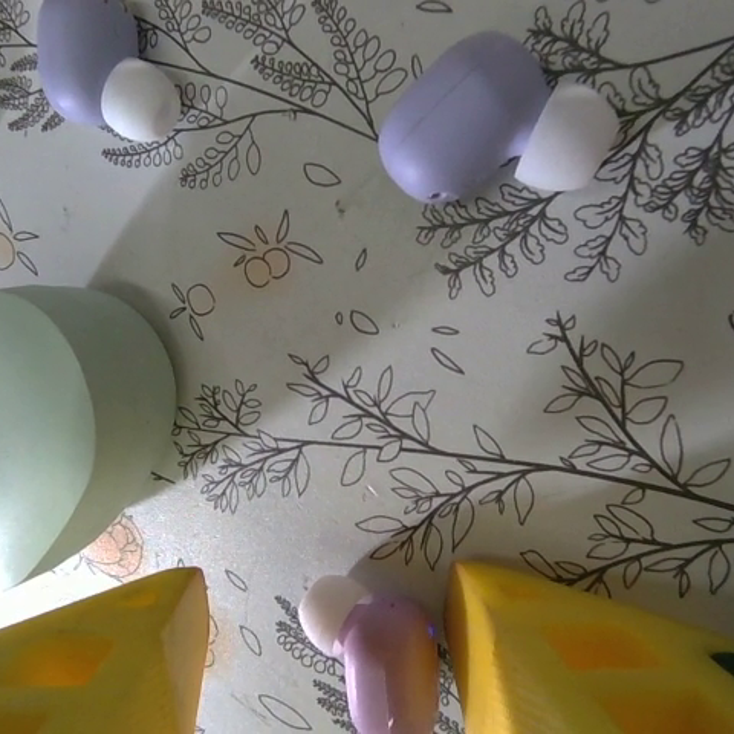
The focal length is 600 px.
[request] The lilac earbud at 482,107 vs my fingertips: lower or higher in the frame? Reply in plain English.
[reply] The lilac earbud at 482,107 is higher in the frame.
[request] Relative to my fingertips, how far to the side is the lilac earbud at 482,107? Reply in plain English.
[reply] The side offset from the fingertips to the lilac earbud at 482,107 works out to 1.7 cm to the right.
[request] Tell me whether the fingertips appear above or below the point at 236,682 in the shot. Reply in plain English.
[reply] In the shot, the fingertips are above the point at 236,682.
